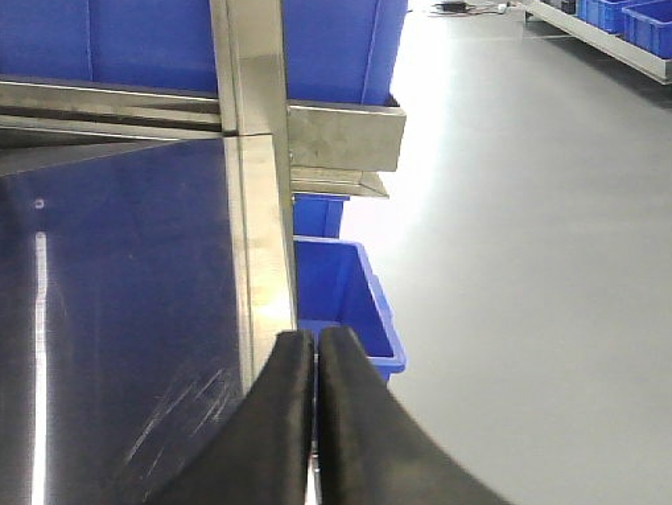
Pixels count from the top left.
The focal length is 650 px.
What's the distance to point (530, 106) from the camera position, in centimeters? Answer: Close to 297.4 cm.
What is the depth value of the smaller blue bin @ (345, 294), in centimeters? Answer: The smaller blue bin @ (345, 294) sits about 126.2 cm away.
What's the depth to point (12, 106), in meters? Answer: The depth is 0.642 m.
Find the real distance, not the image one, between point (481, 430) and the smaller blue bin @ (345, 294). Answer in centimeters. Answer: Best guess: 39.9 cm.
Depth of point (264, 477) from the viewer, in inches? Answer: Its depth is about 2.9 in.
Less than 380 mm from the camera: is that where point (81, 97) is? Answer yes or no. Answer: no
